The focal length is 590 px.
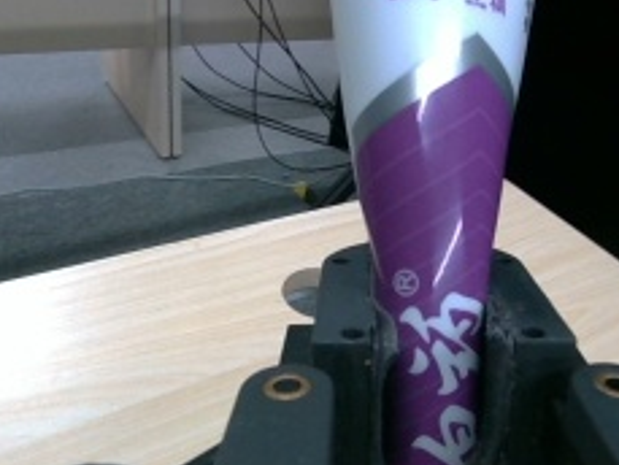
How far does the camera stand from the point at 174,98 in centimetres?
165.8

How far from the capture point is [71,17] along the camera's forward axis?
1430 millimetres

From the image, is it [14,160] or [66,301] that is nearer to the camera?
[66,301]

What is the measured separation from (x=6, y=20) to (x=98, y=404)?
4.320ft

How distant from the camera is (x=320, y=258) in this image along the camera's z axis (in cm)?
42.7

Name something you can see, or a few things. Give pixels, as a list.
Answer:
- tube [433,333]

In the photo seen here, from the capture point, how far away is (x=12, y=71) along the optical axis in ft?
6.803

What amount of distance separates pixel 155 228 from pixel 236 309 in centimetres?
118.0

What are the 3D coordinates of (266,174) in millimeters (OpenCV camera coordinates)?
(-123, -171, 1771)

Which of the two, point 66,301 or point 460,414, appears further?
point 66,301

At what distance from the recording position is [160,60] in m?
1.591

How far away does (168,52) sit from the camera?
1560 millimetres

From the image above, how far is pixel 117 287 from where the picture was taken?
37.7 centimetres

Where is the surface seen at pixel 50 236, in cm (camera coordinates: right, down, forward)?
(-59.4, 1.1, 142.3)

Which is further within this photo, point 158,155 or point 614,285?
point 158,155

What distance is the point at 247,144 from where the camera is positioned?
6.220ft

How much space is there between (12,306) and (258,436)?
33.7cm

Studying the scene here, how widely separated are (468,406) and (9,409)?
0.282m
